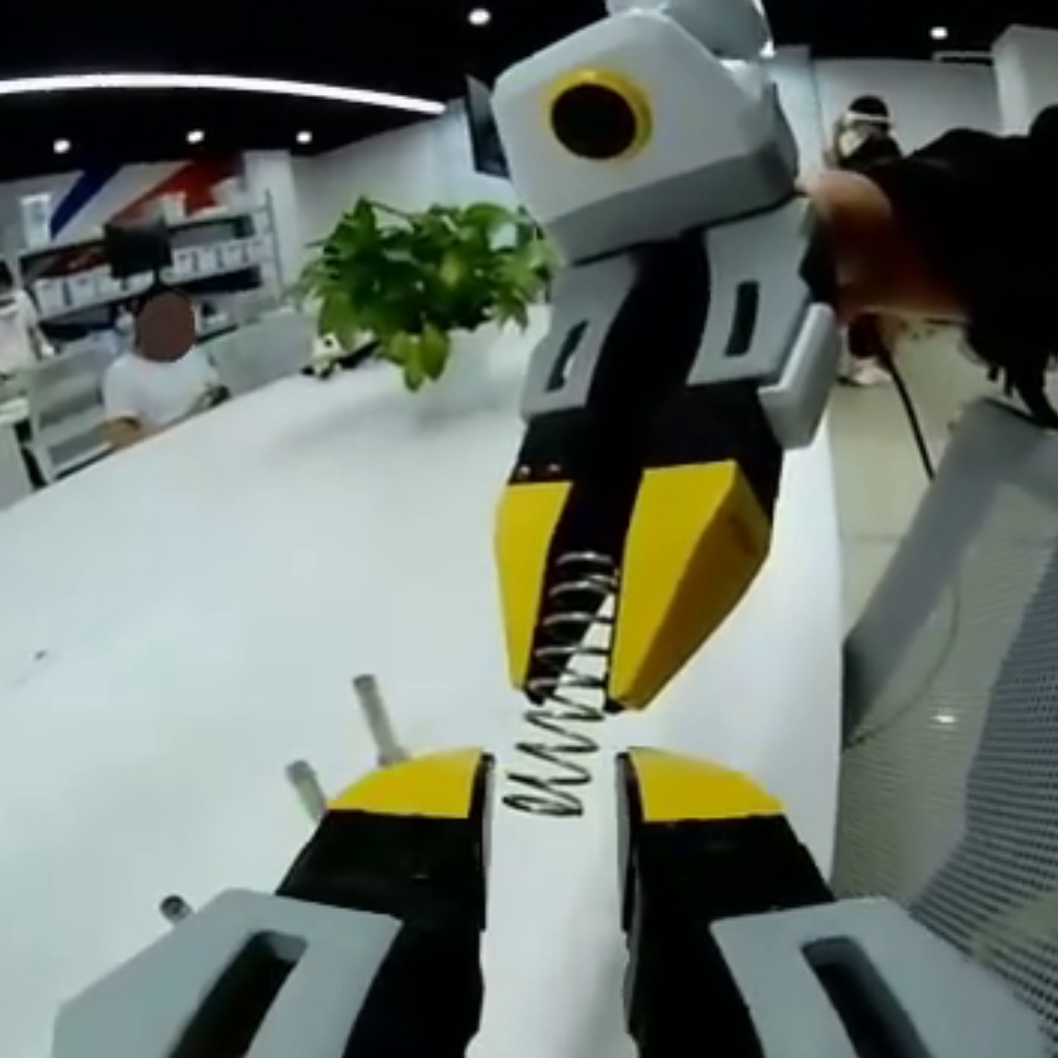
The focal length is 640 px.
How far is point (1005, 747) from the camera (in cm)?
18.0
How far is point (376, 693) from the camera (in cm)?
28.3
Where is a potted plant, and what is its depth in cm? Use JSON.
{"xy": [412, 283], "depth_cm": 81.1}
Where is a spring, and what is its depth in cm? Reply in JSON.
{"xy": [585, 591], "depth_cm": 12.9}
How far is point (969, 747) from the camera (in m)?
0.202
